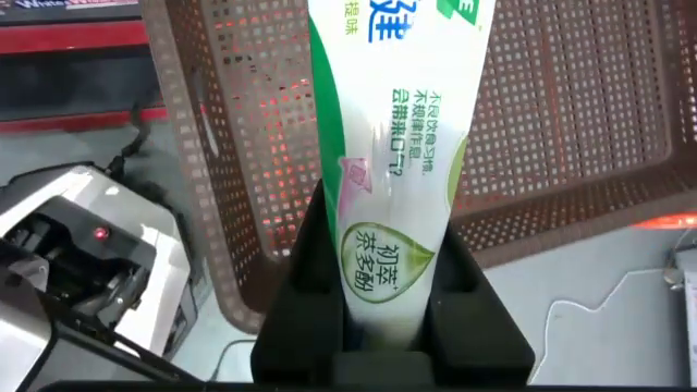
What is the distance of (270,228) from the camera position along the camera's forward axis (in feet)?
1.139

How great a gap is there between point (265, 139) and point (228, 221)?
0.097 metres

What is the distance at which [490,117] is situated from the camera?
382 mm

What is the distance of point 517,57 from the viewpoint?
1.255 ft

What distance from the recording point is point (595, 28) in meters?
0.397

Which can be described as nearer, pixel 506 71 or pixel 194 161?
pixel 194 161

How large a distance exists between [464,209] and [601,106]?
0.663ft

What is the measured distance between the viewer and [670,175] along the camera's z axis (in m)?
0.386

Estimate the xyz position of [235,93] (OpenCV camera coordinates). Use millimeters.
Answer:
(-104, -96, 333)

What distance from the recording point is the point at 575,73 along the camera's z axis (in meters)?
0.393

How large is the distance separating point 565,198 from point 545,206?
0.094 feet

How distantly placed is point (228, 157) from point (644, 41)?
18.47 inches

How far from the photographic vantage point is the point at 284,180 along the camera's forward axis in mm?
348

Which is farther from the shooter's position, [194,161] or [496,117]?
[496,117]

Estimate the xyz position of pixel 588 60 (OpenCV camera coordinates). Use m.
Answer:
(0.270, -0.151, 0.394)

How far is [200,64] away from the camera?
0.292 meters

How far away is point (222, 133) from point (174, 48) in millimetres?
81

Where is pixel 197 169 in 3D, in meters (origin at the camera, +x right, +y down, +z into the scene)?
(-0.109, -0.019, 0.260)

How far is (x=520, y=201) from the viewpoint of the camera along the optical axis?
385mm

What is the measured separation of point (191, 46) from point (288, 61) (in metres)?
0.091
